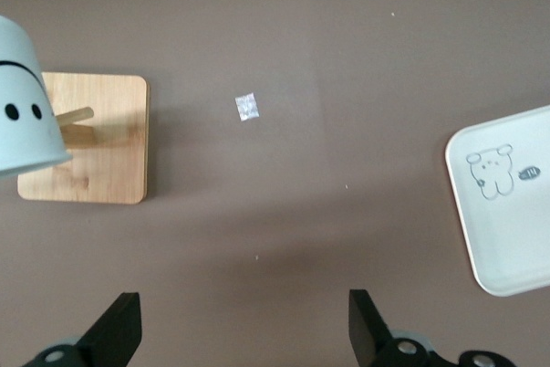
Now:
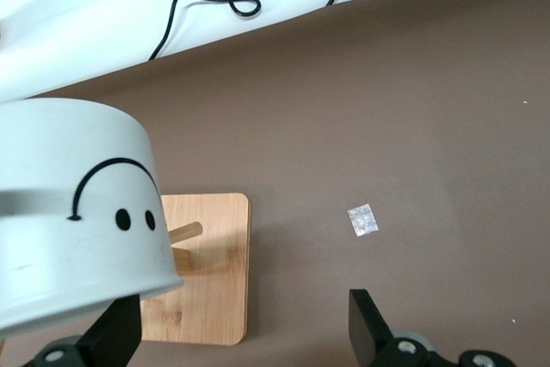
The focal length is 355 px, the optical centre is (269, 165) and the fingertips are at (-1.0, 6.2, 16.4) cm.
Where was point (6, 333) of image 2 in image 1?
out of view
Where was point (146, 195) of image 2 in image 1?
[31, 92]
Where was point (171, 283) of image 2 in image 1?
[62, 158]
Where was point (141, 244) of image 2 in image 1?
[30, 130]
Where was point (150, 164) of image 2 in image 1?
[34, 65]
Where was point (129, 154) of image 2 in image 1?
[13, 57]
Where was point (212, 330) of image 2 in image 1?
[117, 192]
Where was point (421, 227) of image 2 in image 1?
[293, 116]
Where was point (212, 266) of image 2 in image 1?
[115, 140]
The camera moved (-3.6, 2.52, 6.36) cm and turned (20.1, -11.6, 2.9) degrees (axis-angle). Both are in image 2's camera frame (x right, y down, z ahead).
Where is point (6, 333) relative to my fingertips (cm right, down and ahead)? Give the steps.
Same point in image 1: out of view, so can't triangulate
Depth by eye ≈ 14.7 cm
Right of the camera = (x - centre x) · depth / focal length = (6 - 269) · 14.7 / 355 = -10.9 cm
Down from the camera = (y - centre y) · depth / focal length = (333 - 165) · 14.7 / 355 = 7.0 cm
From the fingertips = (right, down, depth) - fingertips = (-10.9, 7.0, 14.7) - (-1.0, 6.2, 16.4) = (-9.9, 0.8, -1.7) cm
Would closing now pinch that exact spot? no
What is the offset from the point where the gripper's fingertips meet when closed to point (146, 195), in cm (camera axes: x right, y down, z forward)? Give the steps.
Same point in image 1: (31, 92)
Lens distortion: small
With the camera's turn undone = (31, 92) rotated by (-20.1, 11.6, -2.9) degrees = (125, 228)
Parallax in y = 228 - 195 = 33 px
Pixels from centre = 228 - 165 = 63 px
Depth = (focal length · move down - pixels from centre · move ahead) / parallax = (355 · 2.52 - 63 · 6.36) / 33 = (894.6 - 400.68) / 33 = 493.92 / 33 = 15.0 cm
Right of the camera = (x - centre x) · depth / focal length = (146 - 269) · 15.0 / 355 = -5.2 cm
Down from the camera = (y - centre y) · depth / focal length = (195 - 165) · 15.0 / 355 = 1.3 cm
From the fingertips = (right, down, depth) - fingertips = (-5.2, 1.3, 15.0) - (-1.0, 6.2, 16.4) = (-4.2, -4.9, -1.4) cm
Would closing now pinch that exact spot? no
